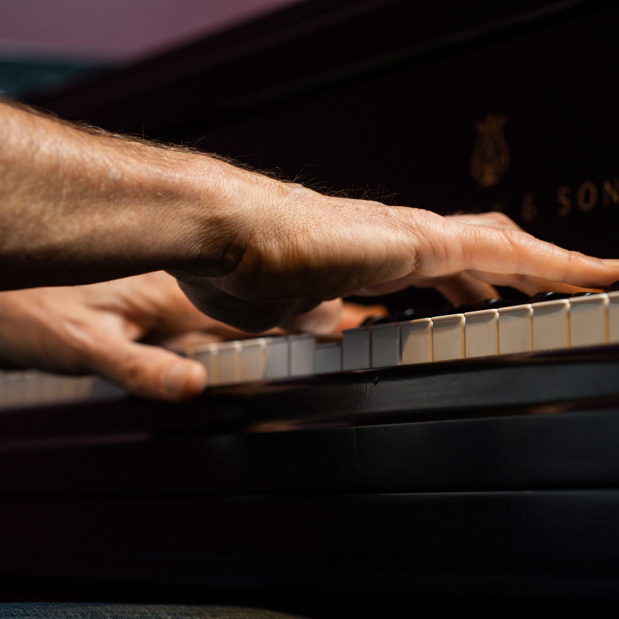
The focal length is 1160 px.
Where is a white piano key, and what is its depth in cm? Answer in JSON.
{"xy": [588, 320], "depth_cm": 67.7}
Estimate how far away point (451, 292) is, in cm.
82.4
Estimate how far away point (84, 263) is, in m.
0.660
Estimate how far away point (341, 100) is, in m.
0.989
